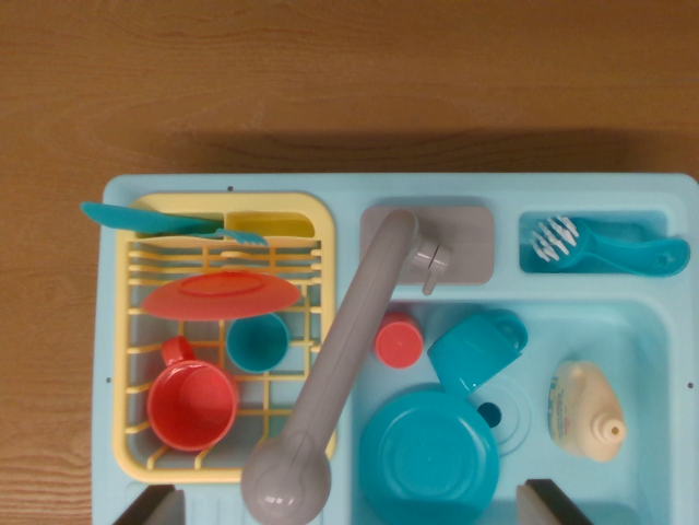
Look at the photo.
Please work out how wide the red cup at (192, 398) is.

0.059 m, roughly.

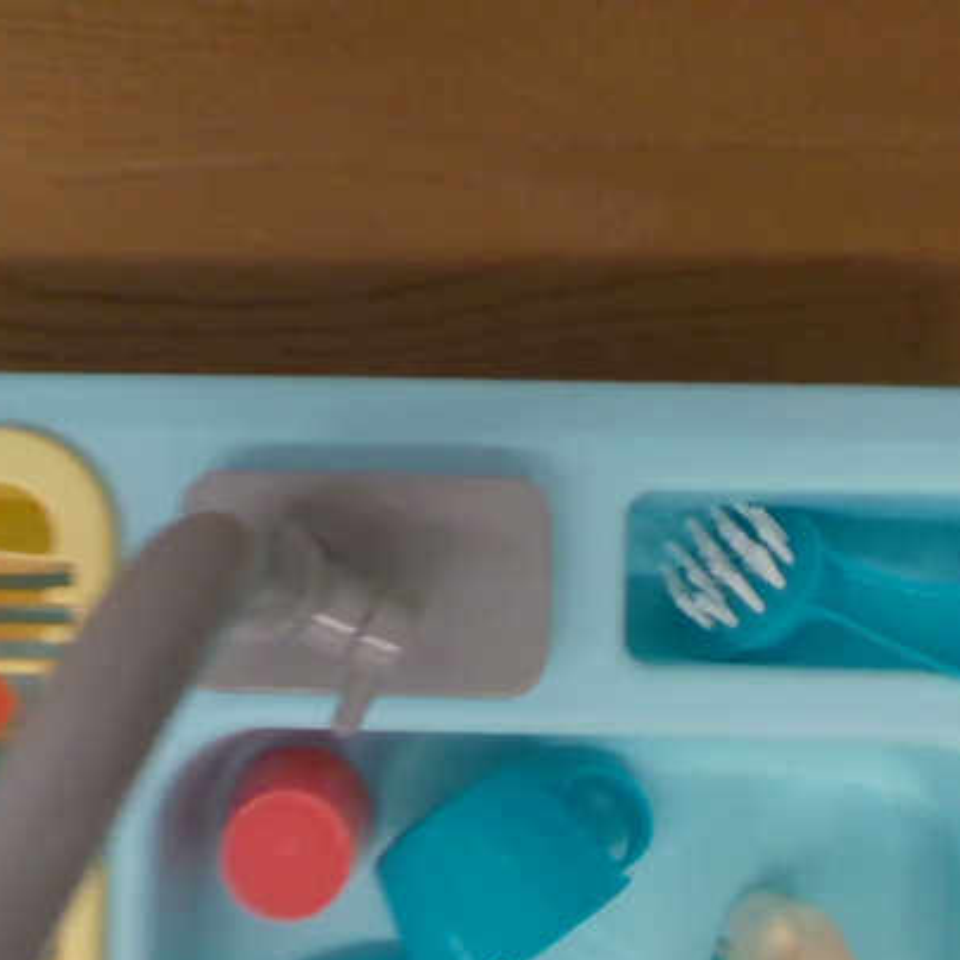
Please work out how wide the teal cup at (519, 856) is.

0.040 m, roughly.

